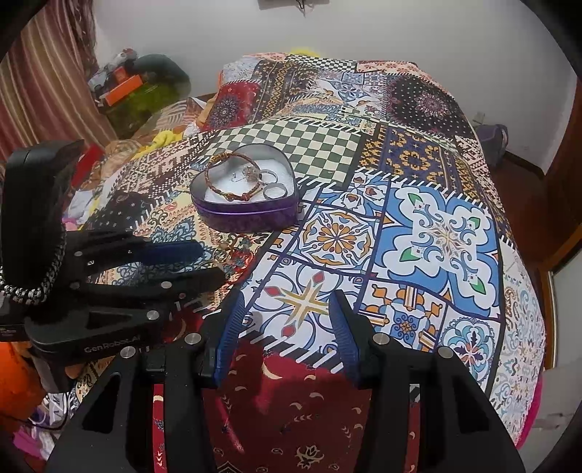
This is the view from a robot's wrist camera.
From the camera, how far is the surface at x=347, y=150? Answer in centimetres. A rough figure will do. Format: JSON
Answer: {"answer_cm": 25}
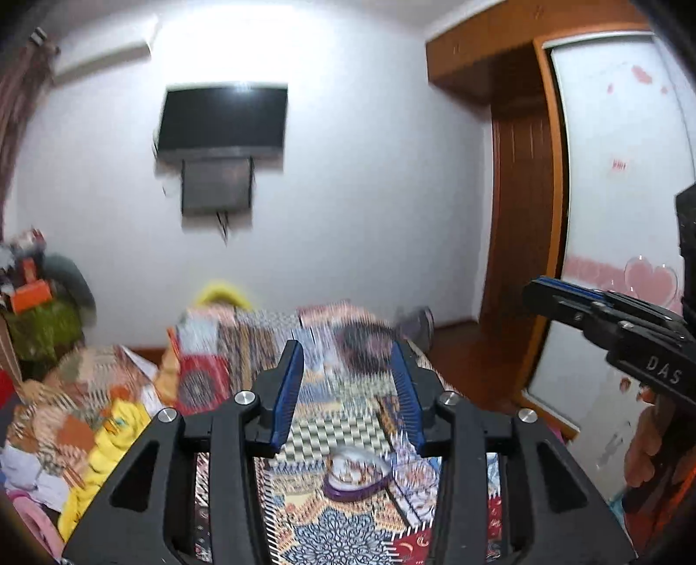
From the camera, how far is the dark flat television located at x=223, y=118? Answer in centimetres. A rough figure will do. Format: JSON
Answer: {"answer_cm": 114}
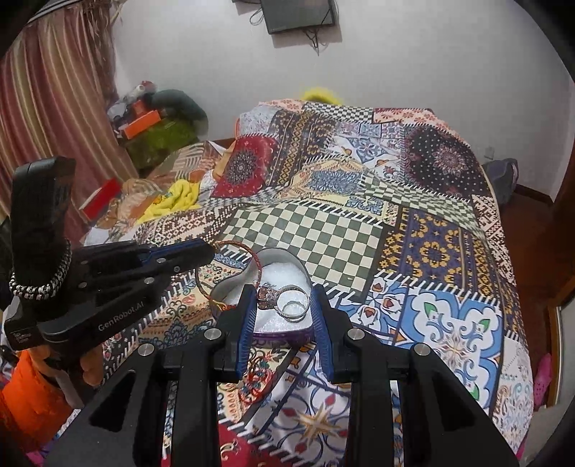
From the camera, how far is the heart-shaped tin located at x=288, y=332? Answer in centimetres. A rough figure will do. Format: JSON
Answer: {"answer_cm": 17}
